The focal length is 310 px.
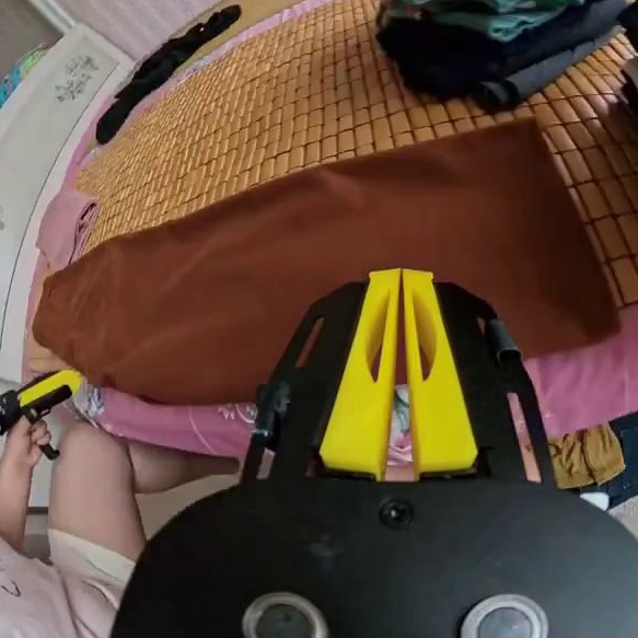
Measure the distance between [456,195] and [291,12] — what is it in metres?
0.761

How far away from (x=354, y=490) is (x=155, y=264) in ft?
1.510

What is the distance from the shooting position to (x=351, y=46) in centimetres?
37.2

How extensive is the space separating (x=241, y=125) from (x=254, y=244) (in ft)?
0.871

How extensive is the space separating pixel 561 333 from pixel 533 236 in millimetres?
80

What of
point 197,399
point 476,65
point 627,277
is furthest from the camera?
point 197,399

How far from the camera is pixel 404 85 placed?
0.296m

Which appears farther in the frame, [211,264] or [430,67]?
[211,264]

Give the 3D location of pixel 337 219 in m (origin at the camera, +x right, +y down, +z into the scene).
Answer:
(0.016, -0.095, 0.284)

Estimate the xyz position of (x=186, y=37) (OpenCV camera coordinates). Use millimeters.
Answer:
(-558, -948, 771)

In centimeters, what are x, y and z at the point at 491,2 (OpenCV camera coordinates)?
(13.3, -27.7, 14.2)

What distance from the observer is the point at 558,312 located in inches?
6.93

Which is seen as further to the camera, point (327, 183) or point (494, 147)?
point (327, 183)

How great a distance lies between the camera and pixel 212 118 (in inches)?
19.66

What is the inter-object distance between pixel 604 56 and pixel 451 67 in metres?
0.225

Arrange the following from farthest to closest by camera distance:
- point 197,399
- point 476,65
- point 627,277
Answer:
point 197,399 → point 476,65 → point 627,277

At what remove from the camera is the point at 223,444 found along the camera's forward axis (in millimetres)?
329

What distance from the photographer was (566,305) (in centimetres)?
17.3

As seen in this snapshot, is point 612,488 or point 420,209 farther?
point 612,488

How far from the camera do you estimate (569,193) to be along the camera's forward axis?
0.179 m

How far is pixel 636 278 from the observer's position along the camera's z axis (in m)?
0.146

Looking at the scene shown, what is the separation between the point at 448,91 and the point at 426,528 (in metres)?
0.358

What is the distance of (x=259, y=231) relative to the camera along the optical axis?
33.2 cm
